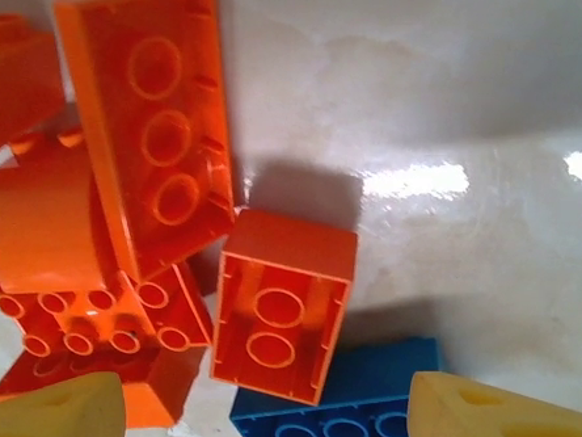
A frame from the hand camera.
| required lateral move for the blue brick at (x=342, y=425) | right |
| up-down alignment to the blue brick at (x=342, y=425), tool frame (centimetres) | 5.5 down |
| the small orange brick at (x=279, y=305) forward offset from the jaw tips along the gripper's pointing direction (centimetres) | 3.8 |
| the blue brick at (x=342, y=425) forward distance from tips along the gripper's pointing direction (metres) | 0.041 |
